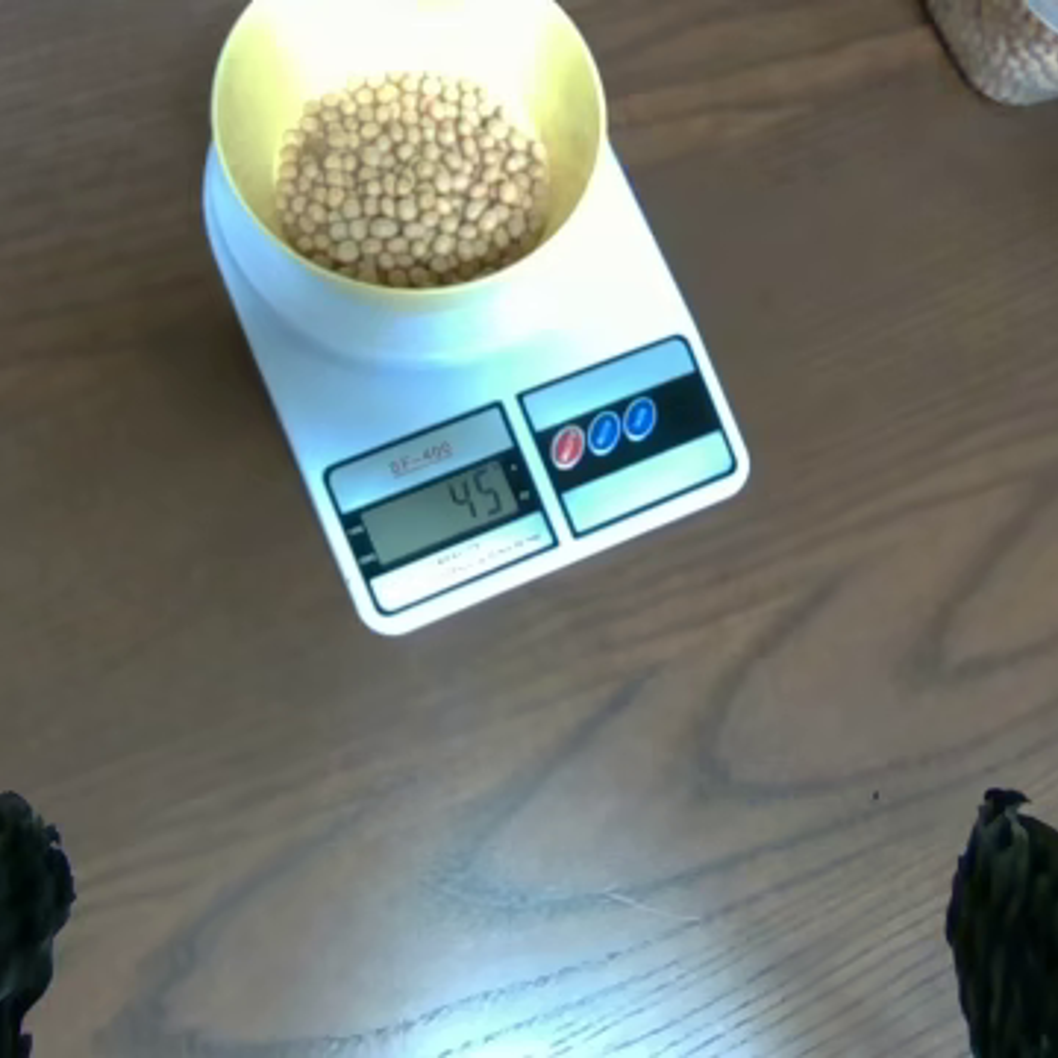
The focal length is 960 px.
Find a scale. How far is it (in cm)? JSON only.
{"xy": [486, 383], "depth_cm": 33.5}
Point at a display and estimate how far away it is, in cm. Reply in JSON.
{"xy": [439, 504], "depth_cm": 32.9}
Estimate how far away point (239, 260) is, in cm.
31.6
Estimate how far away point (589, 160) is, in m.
0.296
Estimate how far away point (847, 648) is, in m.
0.356
